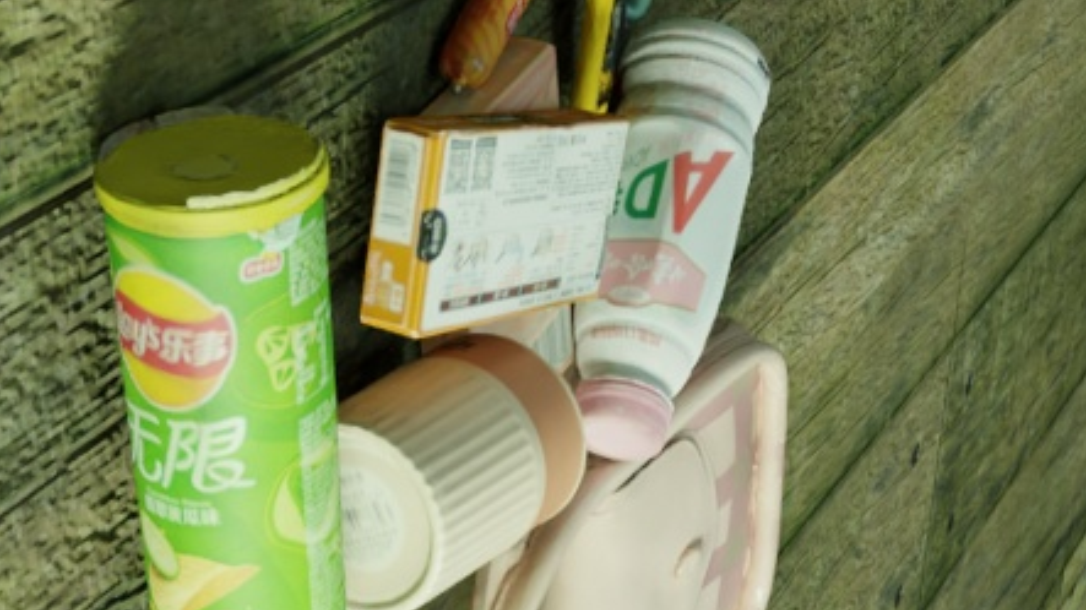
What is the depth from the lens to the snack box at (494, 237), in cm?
85.3
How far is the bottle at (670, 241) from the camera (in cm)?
96.9
